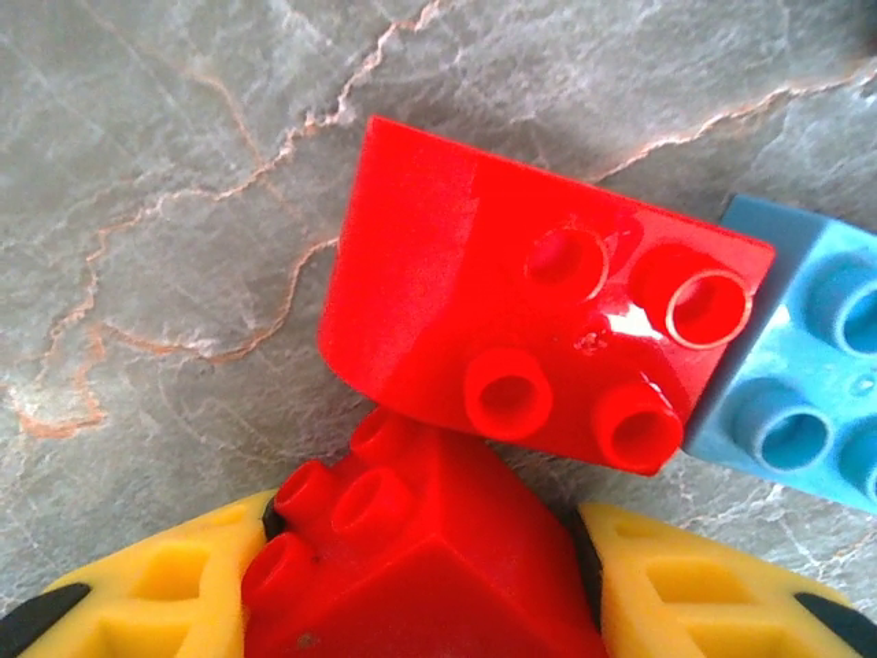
[request] Moving the small light blue brick @ x=787, y=407 toward the bright red lego brick @ x=513, y=302: is that a move to the left or to the right in this view?
[reply] Left.
[request] Within the camera frame, is the bright red lego brick @ x=513, y=302 situated up or down from the small light blue brick @ x=787, y=407?
[reply] Up.
[request] is the bright red lego brick @ x=513, y=302 less than 0.017 m across
Return a boolean.
[reply] False
